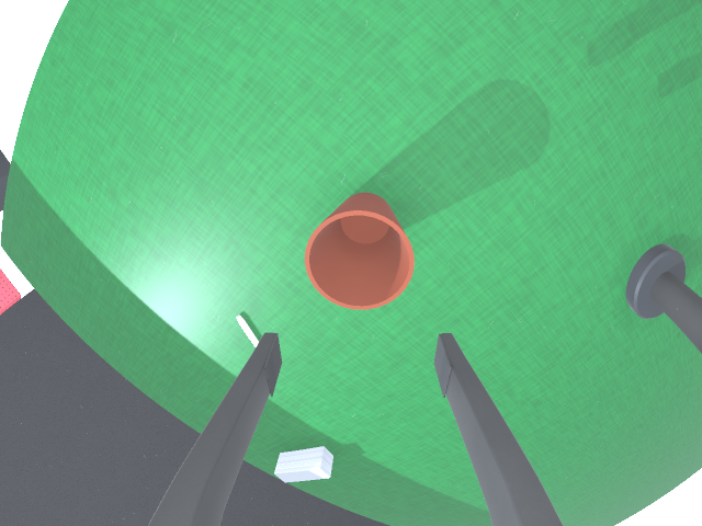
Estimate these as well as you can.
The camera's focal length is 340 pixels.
Right or left: which way to slide the gripper toward the plug?
(A) right (B) left
(B)

is the block left of the jaws
(A) Yes (B) No
(A)

As viewed from the wrist camera, by how much is the block above or below the gripper's line?
(A) 33.6 centimetres up (B) 33.6 centimetres down
(B)

What translation of the gripper, in its own frame, lands the fingertips on the spot at pixel [671, 172]?
(A) 33.1 centimetres to the right, 9.4 centimetres down, 13.1 centimetres forward (B) 33.1 centimetres to the left, 9.4 centimetres up, 13.1 centimetres forward (C) 33.1 centimetres to the right, 9.4 centimetres up, 13.1 centimetres forward (D) 33.1 centimetres to the left, 9.4 centimetres down, 13.1 centimetres forward
(C)

How much should the hand move in the plane normal to the approach direction to point right at the spot at pixel [585, 44]?
(A) 19.6 centimetres to the right, 19.3 centimetres down (B) 19.6 centimetres to the left, 19.3 centimetres up (C) 19.6 centimetres to the left, 19.3 centimetres down (D) 19.6 centimetres to the right, 19.3 centimetres up
(D)

Does the extended centerline of the gripper come within 2 centimetres of the cup?
(A) No (B) Yes
(B)

How far is the spot at pixel [621, 101] displaced vertically from the end effector's aim, in the end effector frame?
(A) 14.9 centimetres down (B) 14.9 centimetres up
(B)

How much more forward travel do the fingers need to be level with the cup?
(A) 7.6 centimetres (B) 13.4 centimetres
(B)

